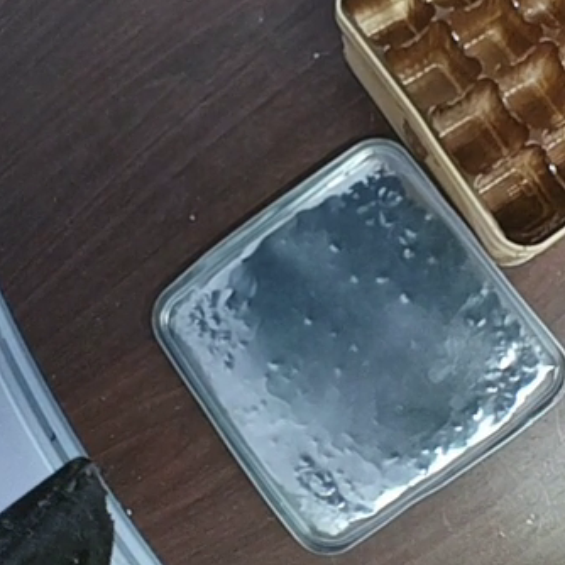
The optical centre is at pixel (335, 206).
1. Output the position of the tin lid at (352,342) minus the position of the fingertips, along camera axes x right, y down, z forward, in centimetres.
(0.8, 2.4, 22.6)
